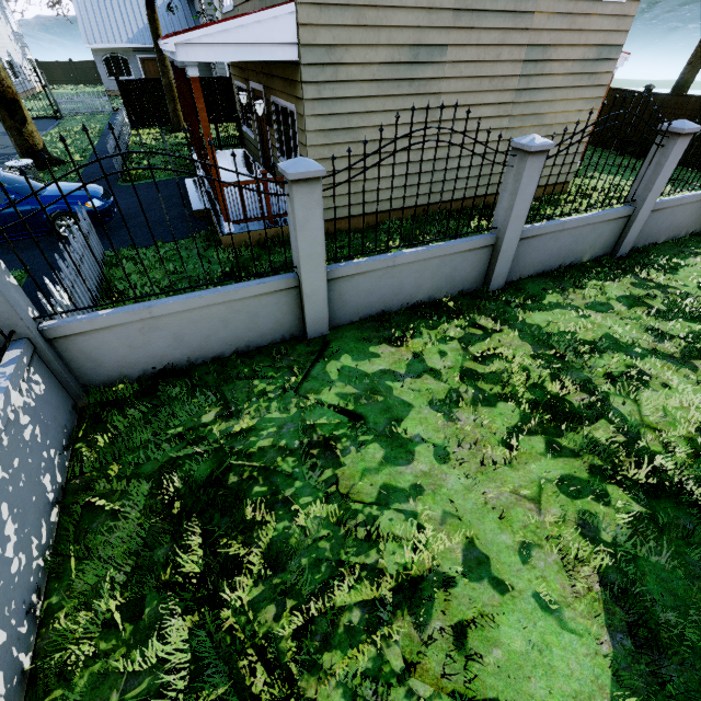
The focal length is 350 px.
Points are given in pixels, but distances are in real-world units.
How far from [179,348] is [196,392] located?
64 cm

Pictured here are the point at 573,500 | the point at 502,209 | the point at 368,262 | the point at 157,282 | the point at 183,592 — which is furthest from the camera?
the point at 157,282

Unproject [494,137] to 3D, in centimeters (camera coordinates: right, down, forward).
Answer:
(346, -512, 842)

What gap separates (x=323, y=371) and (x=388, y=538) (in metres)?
2.23

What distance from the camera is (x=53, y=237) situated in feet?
27.5

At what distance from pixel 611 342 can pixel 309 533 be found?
487cm

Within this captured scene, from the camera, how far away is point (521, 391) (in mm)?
4477

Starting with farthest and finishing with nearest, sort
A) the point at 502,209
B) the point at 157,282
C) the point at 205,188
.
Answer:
the point at 205,188 → the point at 157,282 → the point at 502,209

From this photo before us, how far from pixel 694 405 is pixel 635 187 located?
4.66 metres

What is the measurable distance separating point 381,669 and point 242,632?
42.2 inches

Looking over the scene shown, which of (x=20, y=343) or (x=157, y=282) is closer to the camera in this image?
(x=20, y=343)

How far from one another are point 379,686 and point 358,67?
8.52m

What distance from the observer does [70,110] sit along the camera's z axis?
22641 millimetres

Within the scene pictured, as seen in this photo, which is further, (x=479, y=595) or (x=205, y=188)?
(x=205, y=188)

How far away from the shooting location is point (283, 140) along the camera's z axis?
8469 mm

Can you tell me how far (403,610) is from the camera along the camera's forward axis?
277 centimetres

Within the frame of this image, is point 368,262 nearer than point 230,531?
No

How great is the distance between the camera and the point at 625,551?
306 cm

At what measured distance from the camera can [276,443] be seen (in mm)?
3941

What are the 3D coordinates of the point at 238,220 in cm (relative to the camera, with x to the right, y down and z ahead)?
(-237, -274, 741)

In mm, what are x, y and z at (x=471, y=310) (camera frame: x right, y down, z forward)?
(1998, -660, 5785)

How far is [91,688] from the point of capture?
2492 millimetres

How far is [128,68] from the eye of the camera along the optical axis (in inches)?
1160
